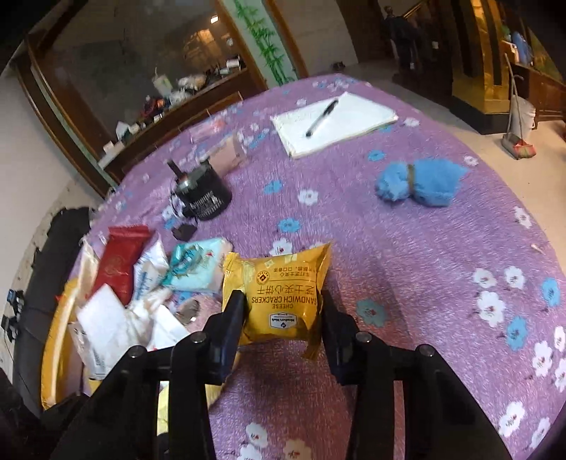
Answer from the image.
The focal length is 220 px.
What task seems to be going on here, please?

A gripper is handling a packet above a table with other packets on it.

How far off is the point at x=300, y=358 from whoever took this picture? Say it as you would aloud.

one hundred twenty-seven millimetres

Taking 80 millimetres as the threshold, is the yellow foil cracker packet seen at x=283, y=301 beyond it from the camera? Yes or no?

yes

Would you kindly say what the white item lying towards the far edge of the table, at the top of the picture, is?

A notepad

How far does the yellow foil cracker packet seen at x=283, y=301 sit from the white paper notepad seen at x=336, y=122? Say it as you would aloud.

two hundred eighty-one millimetres

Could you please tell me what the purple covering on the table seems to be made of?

Patterned fabric

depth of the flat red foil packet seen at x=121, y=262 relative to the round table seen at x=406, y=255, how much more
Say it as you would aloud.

one hundred eight millimetres

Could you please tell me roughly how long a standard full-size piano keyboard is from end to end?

About 1.2 metres

